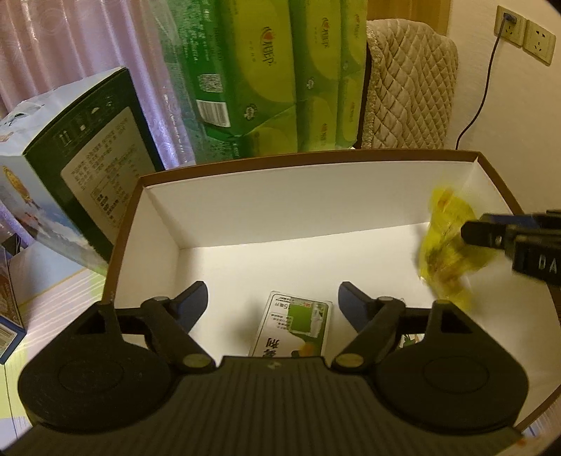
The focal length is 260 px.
(1) How far do you reckon the point at (419,50) is from the dark printed carton at (88,154) in centimeters? No need to be exact.
Solution: 59 cm
(2) the depth at the point at (266,173) in centimeters? No need to be exact.
Solution: 21 cm
(3) is the point at (196,155) closer than 13 cm to the camera
Reply YES or NO.
Solution: NO
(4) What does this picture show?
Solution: It shows a black gripper over an open white-lined box, with a yellow item at the right and green packages standing behind.
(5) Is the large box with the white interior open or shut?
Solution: It is open.
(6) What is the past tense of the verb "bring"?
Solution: Brought
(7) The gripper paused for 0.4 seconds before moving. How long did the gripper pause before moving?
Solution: 0.4 seconds
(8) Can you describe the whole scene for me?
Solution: A black gripper reaches over an open box with a white interior and a brown rim, with a blurry yellow item at its right side. A small white item with a green picture lies inside the box. Behind it are tall green packages, a printed carton, a quilted beige chair back and a sheer curtain.
(9) farther from camera: the dark printed carton at (88,154) or the point at (168,227)?
Solution: The point at (168,227)
